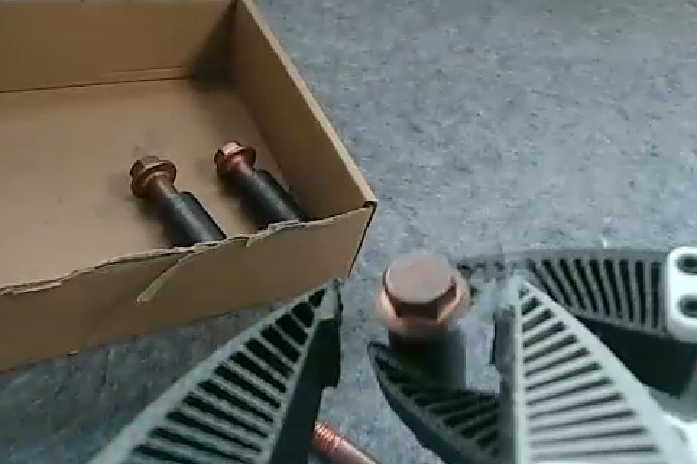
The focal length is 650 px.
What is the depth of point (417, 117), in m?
0.390
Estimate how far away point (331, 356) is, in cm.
12.3
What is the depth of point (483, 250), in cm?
32.4
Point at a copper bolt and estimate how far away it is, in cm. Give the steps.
Location: (422, 297)
Endpoints: (376, 295), (467, 295)
Span in the image = 467 - 376 = 91 px
Actual span ≈ 2.0 cm
Distance = focal length × actual span / span in the image = 650 × 2.0 / 91 = 14.3 cm
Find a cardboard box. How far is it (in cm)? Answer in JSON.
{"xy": [42, 262], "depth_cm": 25.6}
